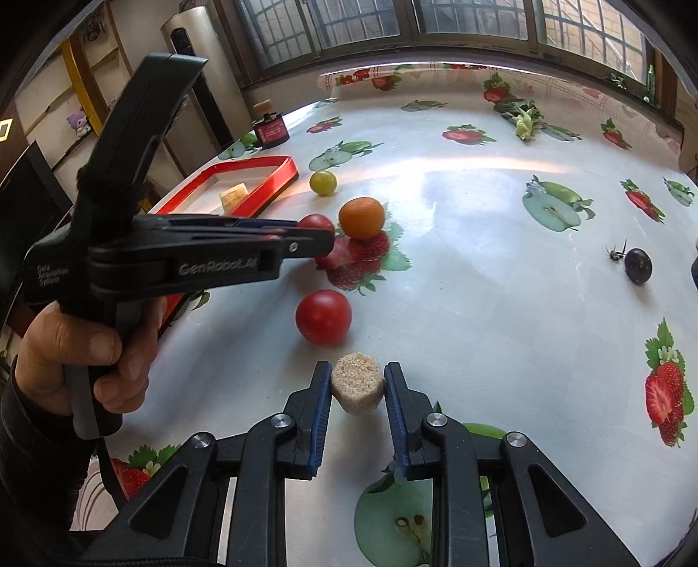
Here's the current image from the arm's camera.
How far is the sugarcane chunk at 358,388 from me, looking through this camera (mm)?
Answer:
~105 mm.
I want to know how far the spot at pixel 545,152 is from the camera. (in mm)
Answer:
~247 mm.
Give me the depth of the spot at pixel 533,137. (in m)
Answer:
~0.28 m.
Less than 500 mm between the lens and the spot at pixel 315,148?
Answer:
Yep.
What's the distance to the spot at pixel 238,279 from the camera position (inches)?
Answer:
~4 in.
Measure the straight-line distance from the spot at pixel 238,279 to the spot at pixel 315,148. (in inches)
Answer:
~13 in.
